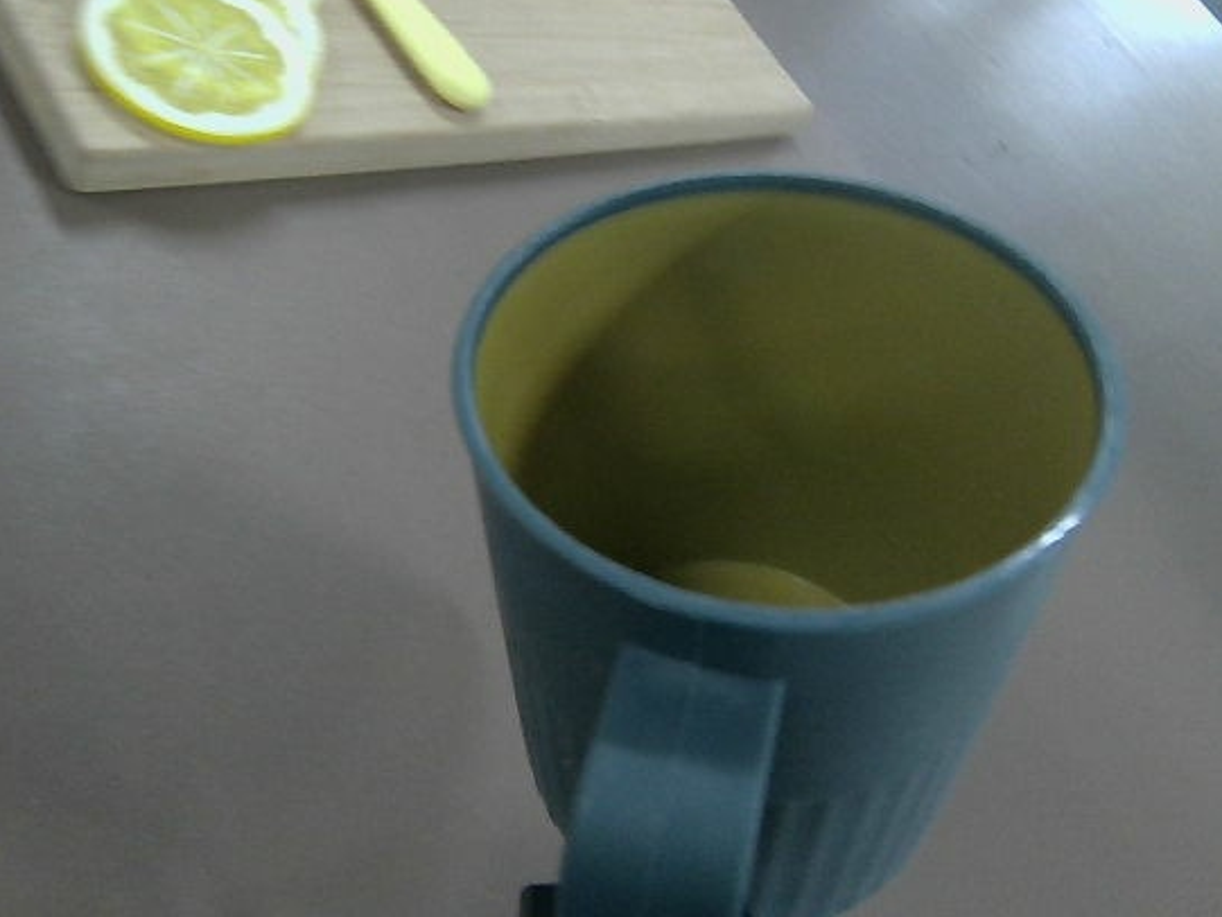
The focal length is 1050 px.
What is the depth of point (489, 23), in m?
0.38
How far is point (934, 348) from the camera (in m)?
0.15
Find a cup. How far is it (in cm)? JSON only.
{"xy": [791, 430], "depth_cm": 17.1}
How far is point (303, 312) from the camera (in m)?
0.28
